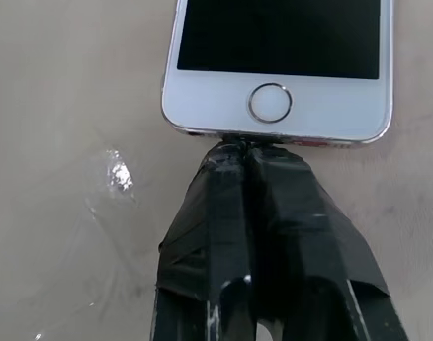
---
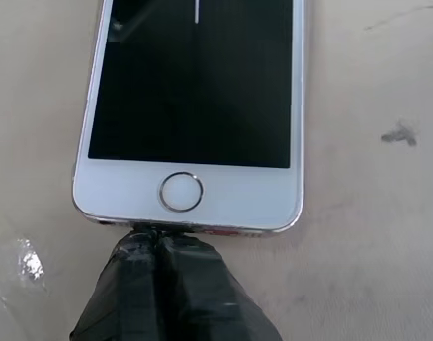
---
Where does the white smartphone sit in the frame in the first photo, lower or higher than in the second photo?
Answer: higher
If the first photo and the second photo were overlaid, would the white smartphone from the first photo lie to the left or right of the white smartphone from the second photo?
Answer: right
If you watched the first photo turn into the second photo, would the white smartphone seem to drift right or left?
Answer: left
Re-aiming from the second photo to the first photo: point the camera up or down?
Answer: down
